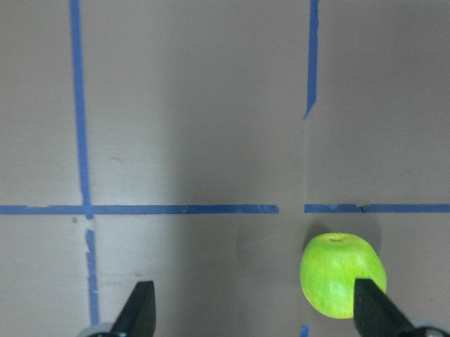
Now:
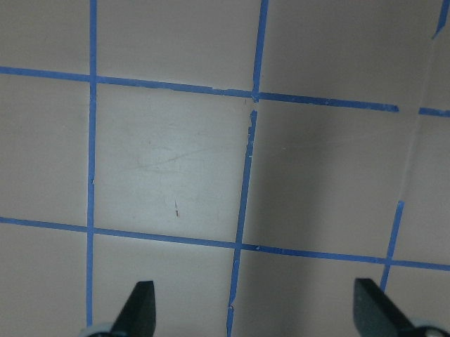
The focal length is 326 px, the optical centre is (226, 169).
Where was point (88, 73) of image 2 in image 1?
out of view
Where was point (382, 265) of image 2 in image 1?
out of view
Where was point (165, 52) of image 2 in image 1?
out of view
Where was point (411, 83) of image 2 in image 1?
[288, 175]
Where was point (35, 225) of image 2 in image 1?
out of view
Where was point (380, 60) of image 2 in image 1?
[243, 151]
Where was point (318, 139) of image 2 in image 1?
[182, 258]
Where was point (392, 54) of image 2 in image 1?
[258, 142]
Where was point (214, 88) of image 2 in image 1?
[29, 207]
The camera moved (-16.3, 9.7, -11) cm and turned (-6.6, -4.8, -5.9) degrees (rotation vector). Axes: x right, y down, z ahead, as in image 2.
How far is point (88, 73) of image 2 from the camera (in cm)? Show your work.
Match in image 1: out of view, so can't triangulate
Depth by eye ≈ 47.6 cm
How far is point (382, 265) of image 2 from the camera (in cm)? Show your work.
Match in image 1: out of view, so can't triangulate
Depth by eye ≈ 52.2 cm
